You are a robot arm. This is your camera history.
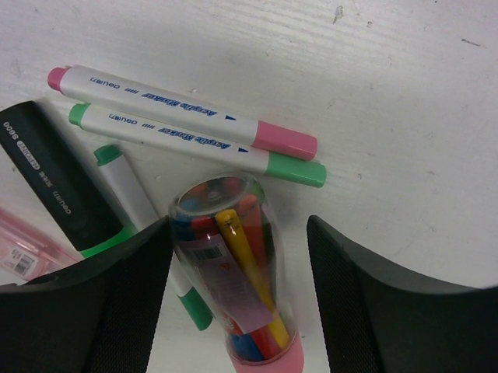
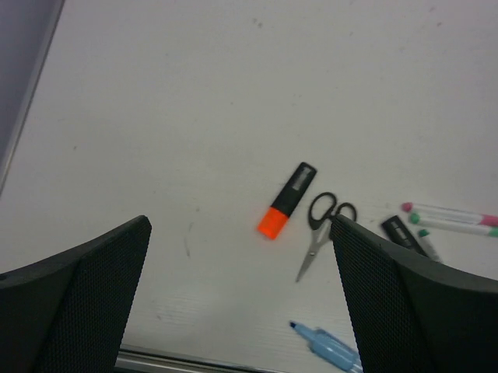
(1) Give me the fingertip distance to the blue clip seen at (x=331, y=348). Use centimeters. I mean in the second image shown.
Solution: 25.9 centimetres.
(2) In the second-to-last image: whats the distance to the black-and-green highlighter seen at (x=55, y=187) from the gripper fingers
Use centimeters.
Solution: 8.9 centimetres.
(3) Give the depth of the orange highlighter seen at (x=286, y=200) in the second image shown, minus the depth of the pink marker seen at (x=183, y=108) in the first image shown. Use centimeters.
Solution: 23.4 centimetres.
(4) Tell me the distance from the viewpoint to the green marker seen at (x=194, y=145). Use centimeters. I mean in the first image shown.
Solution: 14.3 centimetres.
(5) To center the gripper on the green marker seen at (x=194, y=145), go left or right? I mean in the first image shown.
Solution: Left.
